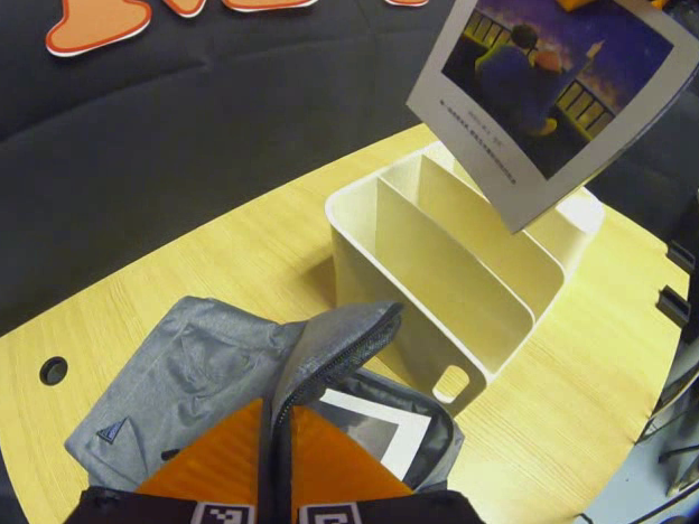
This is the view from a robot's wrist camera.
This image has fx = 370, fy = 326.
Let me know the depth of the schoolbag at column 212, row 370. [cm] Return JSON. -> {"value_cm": 37.4}
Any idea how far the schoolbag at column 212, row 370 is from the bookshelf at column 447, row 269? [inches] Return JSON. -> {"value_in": 11.9}
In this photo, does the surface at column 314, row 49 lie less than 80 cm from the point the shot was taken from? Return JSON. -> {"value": true}
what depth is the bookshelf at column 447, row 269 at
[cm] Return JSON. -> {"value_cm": 40.5}
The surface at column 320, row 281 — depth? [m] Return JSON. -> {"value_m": 0.531}
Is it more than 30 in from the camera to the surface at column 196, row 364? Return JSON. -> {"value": false}
